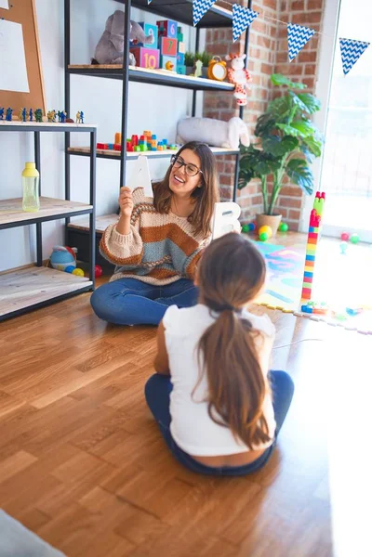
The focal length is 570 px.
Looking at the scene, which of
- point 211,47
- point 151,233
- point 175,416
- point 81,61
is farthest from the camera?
point 211,47

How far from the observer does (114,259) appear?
2355 millimetres

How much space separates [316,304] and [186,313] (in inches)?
60.3

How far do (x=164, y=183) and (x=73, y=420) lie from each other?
1144mm

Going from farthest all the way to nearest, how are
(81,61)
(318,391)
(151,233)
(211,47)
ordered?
(211,47), (81,61), (151,233), (318,391)

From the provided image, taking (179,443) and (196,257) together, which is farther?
(196,257)

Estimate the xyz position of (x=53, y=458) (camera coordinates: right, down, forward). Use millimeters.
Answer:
(-339, 460, 1467)

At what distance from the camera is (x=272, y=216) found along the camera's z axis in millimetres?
4395

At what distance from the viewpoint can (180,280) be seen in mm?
2520

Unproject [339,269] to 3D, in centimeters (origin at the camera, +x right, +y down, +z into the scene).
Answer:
(94, -5, 350)

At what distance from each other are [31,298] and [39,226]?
60 cm

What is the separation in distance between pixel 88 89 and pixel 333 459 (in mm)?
2363

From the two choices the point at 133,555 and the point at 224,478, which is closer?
the point at 133,555

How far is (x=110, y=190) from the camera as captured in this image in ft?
11.4

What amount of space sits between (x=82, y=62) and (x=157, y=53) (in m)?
0.40

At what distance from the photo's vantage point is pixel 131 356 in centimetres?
211

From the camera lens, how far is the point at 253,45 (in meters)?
4.10

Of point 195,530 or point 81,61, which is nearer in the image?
point 195,530

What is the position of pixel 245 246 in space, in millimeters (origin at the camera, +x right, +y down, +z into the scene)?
(130, -70, 1245)

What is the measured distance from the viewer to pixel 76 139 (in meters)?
3.11

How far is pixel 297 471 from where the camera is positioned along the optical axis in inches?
58.7

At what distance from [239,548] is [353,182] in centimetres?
384

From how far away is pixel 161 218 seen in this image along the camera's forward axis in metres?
2.44
